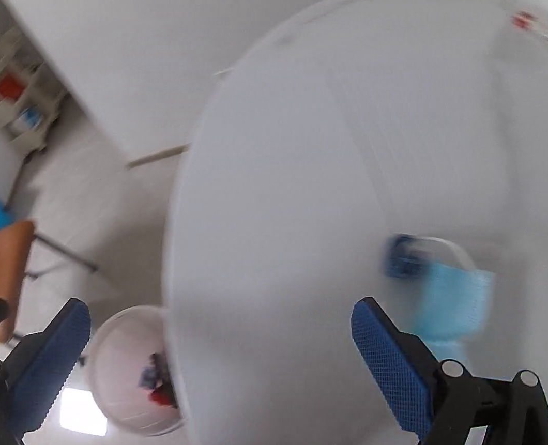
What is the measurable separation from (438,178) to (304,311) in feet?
0.709

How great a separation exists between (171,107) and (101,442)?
4.749 ft

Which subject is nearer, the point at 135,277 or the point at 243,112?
the point at 243,112

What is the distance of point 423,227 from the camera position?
316 millimetres

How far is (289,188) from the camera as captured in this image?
37.0cm

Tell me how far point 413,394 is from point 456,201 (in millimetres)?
309

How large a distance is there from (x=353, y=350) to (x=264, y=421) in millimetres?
103

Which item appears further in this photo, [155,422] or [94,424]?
[94,424]

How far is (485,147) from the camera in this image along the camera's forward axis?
348mm

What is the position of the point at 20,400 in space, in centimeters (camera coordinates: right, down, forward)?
(-6.2, 4.7, 5.3)

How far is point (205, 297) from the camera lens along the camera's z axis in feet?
1.057

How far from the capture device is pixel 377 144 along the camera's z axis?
14.92 inches

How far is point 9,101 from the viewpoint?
1.489m

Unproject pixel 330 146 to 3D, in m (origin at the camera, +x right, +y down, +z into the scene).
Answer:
(0.072, -0.094, 0.389)

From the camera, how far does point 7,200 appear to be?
167.0 centimetres

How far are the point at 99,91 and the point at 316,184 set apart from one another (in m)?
1.194

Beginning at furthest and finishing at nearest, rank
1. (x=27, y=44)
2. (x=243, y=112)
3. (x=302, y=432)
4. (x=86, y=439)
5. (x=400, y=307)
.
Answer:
(x=27, y=44)
(x=86, y=439)
(x=243, y=112)
(x=400, y=307)
(x=302, y=432)

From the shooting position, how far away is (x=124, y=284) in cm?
122.0

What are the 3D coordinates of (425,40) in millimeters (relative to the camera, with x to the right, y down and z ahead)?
(295, -327, 476)

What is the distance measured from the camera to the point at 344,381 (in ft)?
0.850

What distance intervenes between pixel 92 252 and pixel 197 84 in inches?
35.99

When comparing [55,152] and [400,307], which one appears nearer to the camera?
[400,307]

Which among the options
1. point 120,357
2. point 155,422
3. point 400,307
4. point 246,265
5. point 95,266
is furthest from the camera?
point 95,266
